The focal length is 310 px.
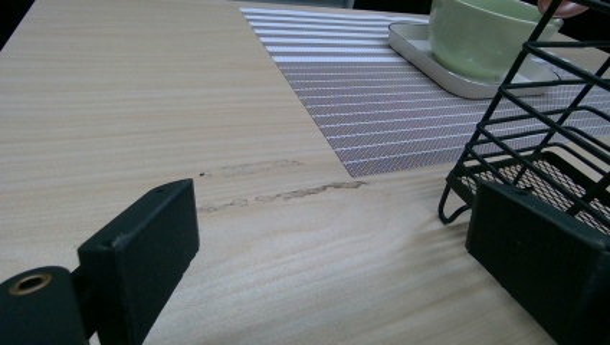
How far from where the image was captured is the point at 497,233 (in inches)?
3.06

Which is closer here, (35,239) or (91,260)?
(91,260)

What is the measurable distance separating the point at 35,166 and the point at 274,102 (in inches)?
5.72

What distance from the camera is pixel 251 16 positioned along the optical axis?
36.5cm

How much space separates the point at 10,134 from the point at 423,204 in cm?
23.2

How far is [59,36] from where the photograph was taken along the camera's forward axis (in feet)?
0.846

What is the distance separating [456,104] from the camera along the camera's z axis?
28.2 centimetres

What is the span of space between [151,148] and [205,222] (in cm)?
6.3

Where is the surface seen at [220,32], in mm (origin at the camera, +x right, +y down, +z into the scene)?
(-86, -144, 318)

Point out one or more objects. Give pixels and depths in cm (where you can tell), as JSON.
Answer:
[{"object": "placemat", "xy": [360, 108], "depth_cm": 24.7}, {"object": "black wire rack", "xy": [547, 108]}]

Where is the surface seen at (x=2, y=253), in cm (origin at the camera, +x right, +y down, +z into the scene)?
(-11.9, 3.2, 12.2)

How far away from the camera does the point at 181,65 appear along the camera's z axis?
9.99 inches

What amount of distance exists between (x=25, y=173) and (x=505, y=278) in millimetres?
202

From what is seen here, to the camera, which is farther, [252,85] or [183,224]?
[252,85]

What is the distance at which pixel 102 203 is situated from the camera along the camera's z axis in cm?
14.6

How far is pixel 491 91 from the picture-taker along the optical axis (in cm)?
28.9

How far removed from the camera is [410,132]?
23.3 centimetres

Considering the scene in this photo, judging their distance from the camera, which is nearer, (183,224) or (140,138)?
(183,224)
